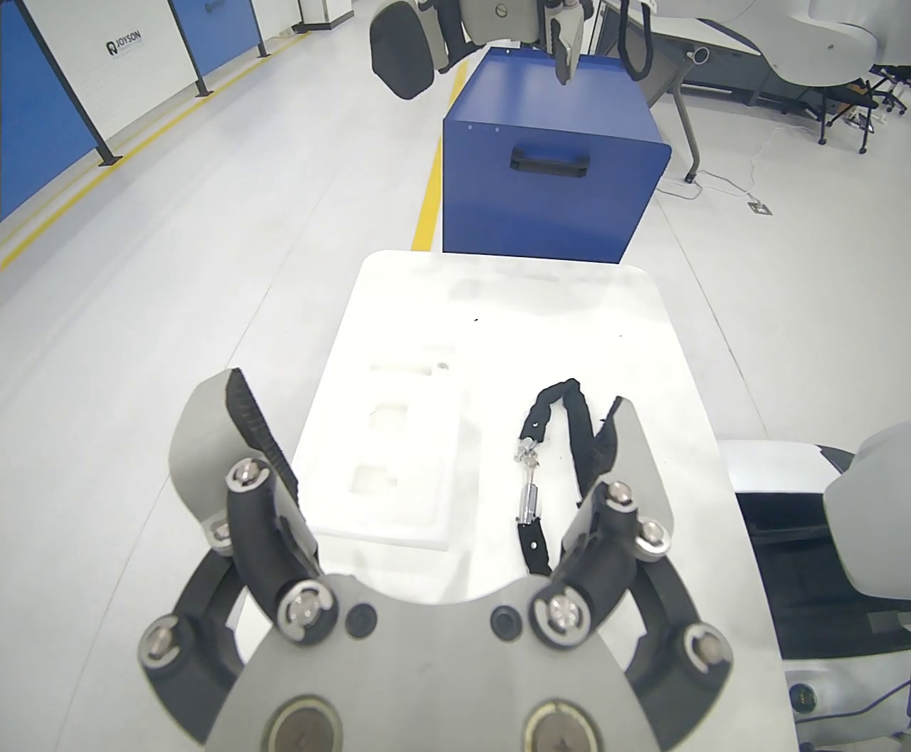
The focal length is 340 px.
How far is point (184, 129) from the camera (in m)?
2.668
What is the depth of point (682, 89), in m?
3.085
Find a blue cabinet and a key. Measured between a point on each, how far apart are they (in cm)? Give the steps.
Blue cabinet: pixel (548, 191), depth ≈ 65.9 cm
Key: pixel (527, 454), depth ≈ 47.0 cm
Offset across the image ≈ 48.4 cm
Depth offset = 65.9 − 47.0 = 18.9 cm
Total distance = √(offset across the image² + depth offset²) = √(48.4² + 18.9²) = 52.0 cm
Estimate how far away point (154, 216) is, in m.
1.924
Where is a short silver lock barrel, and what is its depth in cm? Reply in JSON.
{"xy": [527, 499], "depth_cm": 43.0}
